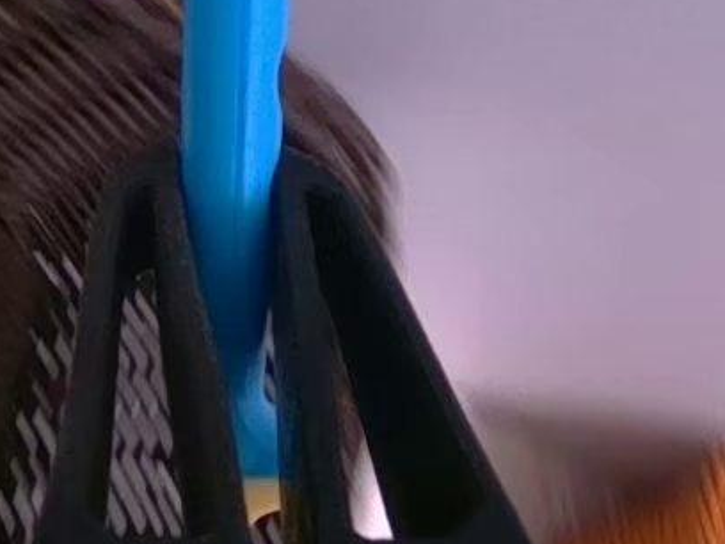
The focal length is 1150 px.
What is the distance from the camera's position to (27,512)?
29.9 cm

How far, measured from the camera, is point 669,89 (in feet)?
0.870

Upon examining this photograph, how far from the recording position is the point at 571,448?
489 millimetres

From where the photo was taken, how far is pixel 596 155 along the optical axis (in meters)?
0.293

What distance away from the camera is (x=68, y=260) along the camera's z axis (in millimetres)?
316

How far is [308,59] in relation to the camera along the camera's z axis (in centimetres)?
26.7

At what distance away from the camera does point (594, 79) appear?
26.4 centimetres

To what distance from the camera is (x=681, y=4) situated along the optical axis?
0.784 ft

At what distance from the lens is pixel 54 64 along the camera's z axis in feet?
0.800
